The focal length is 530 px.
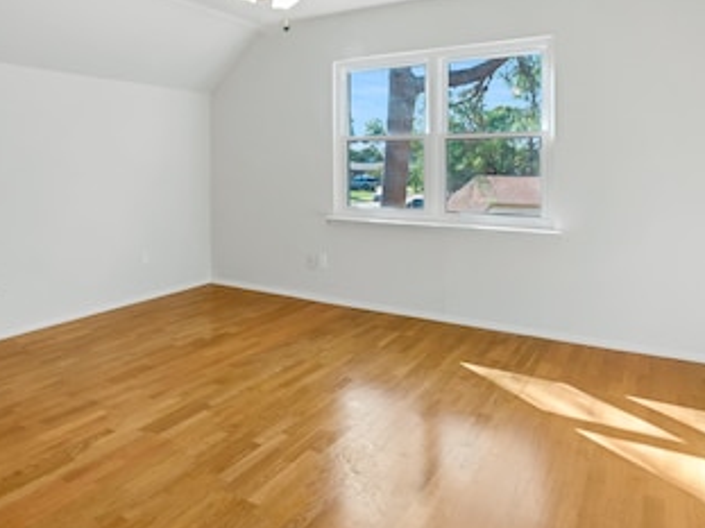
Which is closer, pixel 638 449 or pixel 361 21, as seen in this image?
pixel 638 449

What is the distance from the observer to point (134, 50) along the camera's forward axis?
3958 mm

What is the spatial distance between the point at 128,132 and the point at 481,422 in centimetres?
366

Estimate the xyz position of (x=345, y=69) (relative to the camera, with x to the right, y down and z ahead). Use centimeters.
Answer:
(-6, -171, 431)

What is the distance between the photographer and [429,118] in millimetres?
4036

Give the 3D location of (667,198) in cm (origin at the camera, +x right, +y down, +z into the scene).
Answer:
(195, -44, 323)

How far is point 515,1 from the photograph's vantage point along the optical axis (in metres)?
3.43

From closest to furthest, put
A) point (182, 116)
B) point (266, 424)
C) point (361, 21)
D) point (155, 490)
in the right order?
1. point (155, 490)
2. point (266, 424)
3. point (361, 21)
4. point (182, 116)

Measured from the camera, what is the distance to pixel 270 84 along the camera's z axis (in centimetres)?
466

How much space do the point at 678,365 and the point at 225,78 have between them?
435 centimetres

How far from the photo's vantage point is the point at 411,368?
130 inches

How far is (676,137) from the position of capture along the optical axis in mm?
3125

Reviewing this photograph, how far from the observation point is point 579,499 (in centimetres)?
210

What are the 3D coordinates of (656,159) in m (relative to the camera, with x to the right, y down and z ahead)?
(1.89, -0.68, 3.21)

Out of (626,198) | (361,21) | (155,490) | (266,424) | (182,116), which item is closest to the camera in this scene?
(155,490)

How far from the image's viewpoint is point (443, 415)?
272 centimetres

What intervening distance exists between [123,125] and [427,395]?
132 inches

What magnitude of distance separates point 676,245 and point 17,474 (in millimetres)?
3612

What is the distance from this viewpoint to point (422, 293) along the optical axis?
422cm

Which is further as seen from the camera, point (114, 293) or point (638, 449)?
point (114, 293)

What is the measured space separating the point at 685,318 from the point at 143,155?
4.33 metres

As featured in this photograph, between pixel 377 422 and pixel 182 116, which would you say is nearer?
pixel 377 422

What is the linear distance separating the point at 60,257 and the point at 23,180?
0.65 metres
